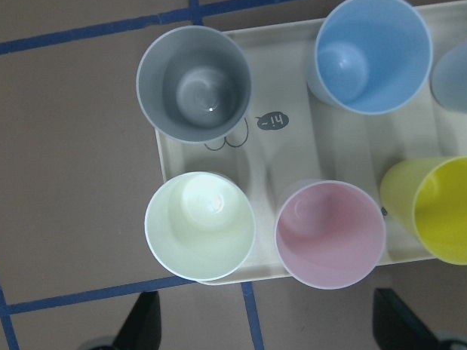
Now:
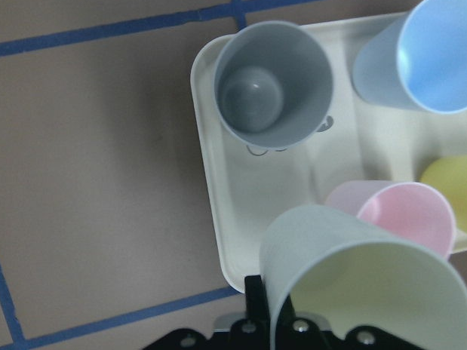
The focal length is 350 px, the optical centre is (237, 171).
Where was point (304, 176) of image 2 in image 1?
[259, 173]
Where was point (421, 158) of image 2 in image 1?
[385, 159]
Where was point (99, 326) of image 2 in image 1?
[68, 299]
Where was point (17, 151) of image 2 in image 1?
[2, 140]
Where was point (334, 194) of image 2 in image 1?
[284, 192]
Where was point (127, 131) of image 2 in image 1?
[94, 125]
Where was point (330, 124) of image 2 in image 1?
[285, 122]
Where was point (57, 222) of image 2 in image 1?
[34, 204]
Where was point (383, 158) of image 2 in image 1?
[341, 158]
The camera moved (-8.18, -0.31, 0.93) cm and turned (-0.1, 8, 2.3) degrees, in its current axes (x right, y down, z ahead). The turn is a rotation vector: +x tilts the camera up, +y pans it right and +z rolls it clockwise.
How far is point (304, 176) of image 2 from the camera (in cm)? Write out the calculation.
Same point in image 1: (259, 173)
Lens distortion: small
Without the rotation = (259, 173) rotated by (0.1, -8, -2.3) degrees = (210, 172)
Parallax in x = 210 − 304 = -94 px
Pixels from centre = 210 − 237 = -27 px
Depth = (focal length × move right − pixels from centre × move ahead) ÷ parallax = (350 × (-8.18) − (-27) × 0.93) ÷ (-94) = (-2863 − (-25.11)) ÷ (-94) = -2837.89 ÷ (-94) = 30.2 cm
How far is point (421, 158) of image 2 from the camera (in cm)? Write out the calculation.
Same point in image 1: (385, 159)
Lens distortion: small
Without the rotation = (385, 159) rotated by (0.1, -8, -2.3) degrees = (330, 154)
Parallax in x = 330 − 421 = -91 px
Pixels from centre = 330 − 237 = 93 px
Depth = (focal length × move right − pixels from centre × move ahead) ÷ parallax = (350 × (-8.18) − 93 × 0.93) ÷ (-91) = (-2863 − 86.49) ÷ (-91) = -2949.49 ÷ (-91) = 32.4 cm
